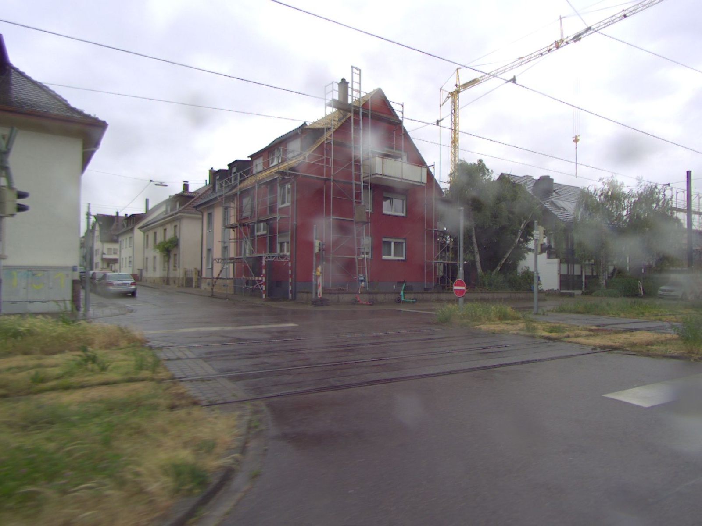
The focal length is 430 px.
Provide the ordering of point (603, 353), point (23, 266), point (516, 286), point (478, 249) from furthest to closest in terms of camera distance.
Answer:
1. point (478, 249)
2. point (516, 286)
3. point (23, 266)
4. point (603, 353)

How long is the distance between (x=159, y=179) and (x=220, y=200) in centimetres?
537

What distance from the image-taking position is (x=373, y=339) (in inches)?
372

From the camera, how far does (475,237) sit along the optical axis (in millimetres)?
30532

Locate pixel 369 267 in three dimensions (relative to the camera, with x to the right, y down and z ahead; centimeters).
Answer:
(112, 23, 2607)

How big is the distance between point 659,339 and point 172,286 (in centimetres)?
3334

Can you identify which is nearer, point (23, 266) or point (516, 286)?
point (23, 266)

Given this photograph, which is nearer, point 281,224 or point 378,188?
point 281,224

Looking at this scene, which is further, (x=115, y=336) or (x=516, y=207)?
(x=516, y=207)

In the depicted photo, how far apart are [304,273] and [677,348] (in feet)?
57.3

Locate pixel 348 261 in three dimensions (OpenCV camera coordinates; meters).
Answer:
(-0.15, -0.07, 25.11)

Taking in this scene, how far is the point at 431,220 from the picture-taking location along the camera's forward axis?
27.8 meters

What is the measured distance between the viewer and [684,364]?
879 centimetres

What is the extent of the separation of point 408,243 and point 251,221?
10.1 m

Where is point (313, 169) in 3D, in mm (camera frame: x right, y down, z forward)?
(-2078, -4906, 23709)

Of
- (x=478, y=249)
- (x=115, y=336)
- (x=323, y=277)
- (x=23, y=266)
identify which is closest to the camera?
(x=115, y=336)

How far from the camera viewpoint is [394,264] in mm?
27300

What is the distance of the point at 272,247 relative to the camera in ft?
83.0

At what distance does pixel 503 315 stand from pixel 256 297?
1274 centimetres

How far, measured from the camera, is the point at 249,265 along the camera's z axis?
27.2 meters

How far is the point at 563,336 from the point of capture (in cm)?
1018

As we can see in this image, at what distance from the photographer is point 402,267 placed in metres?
27.6

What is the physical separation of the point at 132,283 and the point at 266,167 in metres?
10.7
